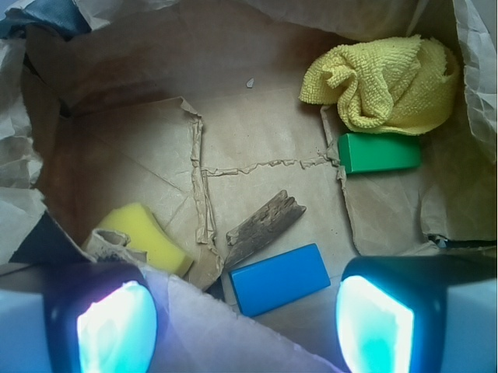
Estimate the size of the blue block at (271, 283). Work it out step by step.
Actual size ≈ 6.2 cm
Edge pixels: (236, 295), (324, 266)
Size in the image = √((324 - 236)² + (295 - 266)²) = 93 px
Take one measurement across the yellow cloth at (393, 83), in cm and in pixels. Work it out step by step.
Actual size ≈ 9.7 cm
Edge pixels: (303, 79), (456, 87)
Size in the image = √((456 - 303)² + (87 - 79)²) = 153 px
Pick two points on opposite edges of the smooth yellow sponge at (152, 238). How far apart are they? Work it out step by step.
Actual size ≈ 5.6 cm
Edge pixels: (113, 209), (189, 266)
Size in the image = √((189 - 113)² + (266 - 209)²) = 95 px
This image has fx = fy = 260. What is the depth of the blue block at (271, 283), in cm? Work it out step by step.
Depth = focal length · actual size / size in the image = 260 · 6.2 / 93 = 17.3 cm
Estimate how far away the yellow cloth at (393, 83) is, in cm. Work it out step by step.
Depth = focal length · actual size / size in the image = 260 · 9.7 / 153 = 16.5 cm
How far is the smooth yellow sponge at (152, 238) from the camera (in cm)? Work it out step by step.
Depth = focal length · actual size / size in the image = 260 · 5.6 / 95 = 15.3 cm
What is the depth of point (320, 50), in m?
0.203
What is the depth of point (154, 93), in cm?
19.7
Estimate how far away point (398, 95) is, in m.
0.160
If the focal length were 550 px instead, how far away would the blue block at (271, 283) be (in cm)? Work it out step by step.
Depth = focal length · actual size / size in the image = 550 · 6.2 / 93 = 36.7 cm
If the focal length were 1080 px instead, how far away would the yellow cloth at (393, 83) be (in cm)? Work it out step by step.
Depth = focal length · actual size / size in the image = 1080 · 9.7 / 153 = 68.5 cm
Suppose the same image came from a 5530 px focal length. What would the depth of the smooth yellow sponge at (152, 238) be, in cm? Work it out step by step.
Depth = focal length · actual size / size in the image = 5530 · 5.6 / 95 = 326.0 cm
